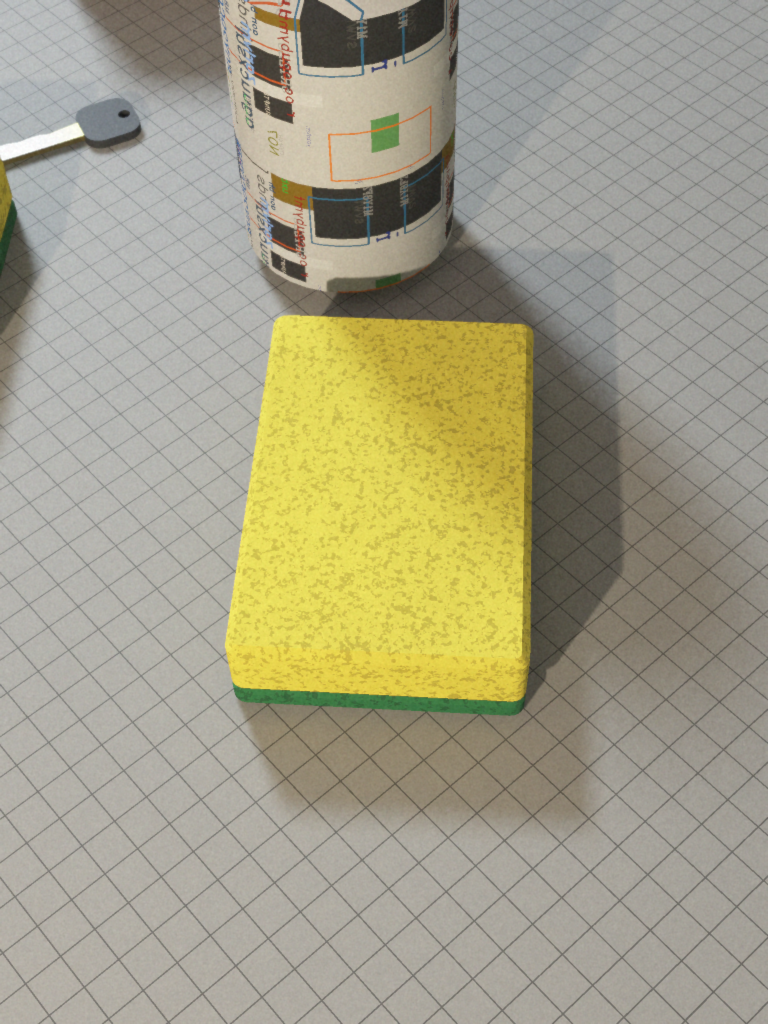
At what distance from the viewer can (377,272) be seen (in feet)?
1.387

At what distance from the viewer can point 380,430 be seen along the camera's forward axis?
1.224 ft

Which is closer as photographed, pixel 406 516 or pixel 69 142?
pixel 406 516

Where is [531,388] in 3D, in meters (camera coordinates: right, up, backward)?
(0.038, 0.032, -0.383)

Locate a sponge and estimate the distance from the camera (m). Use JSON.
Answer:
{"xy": [388, 519], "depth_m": 0.356}

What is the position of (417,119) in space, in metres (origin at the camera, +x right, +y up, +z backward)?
(0.009, 0.103, -0.386)

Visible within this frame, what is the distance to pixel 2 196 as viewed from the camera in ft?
1.448

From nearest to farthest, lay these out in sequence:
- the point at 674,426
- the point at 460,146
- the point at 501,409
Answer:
the point at 501,409 < the point at 674,426 < the point at 460,146

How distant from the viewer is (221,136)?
47.9cm

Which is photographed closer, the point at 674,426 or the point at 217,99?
the point at 674,426

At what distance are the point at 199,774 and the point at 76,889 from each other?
0.124 feet

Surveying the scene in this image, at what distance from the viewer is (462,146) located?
1.555ft

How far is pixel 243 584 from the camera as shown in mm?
346

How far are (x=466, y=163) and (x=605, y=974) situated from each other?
10.31 inches

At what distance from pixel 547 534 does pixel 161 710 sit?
0.357ft

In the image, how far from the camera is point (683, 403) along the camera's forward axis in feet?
1.339

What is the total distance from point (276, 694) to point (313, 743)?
0.048ft

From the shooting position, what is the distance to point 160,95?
49.2cm
